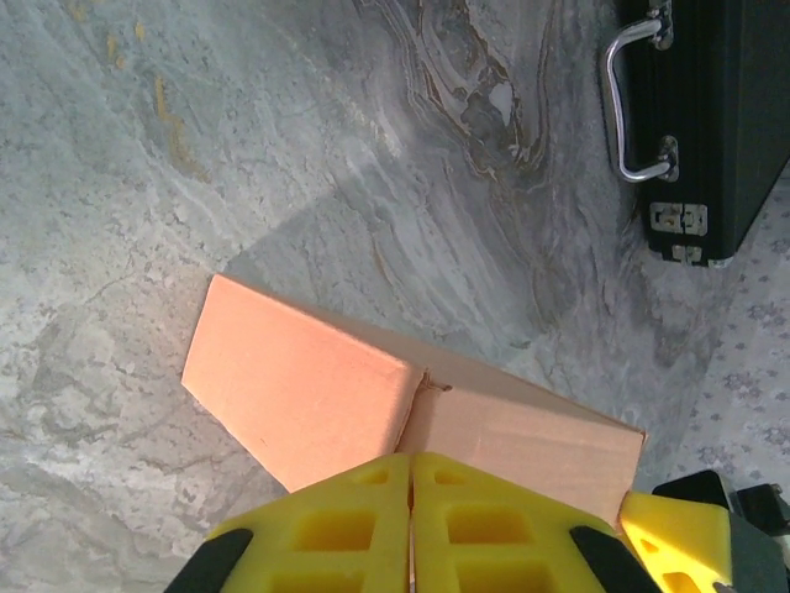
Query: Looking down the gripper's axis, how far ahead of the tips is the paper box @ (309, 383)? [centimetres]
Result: 2.6 cm
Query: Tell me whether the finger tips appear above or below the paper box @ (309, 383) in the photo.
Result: below
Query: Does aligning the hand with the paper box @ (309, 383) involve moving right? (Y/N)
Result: N
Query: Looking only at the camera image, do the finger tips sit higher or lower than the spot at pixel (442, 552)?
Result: higher
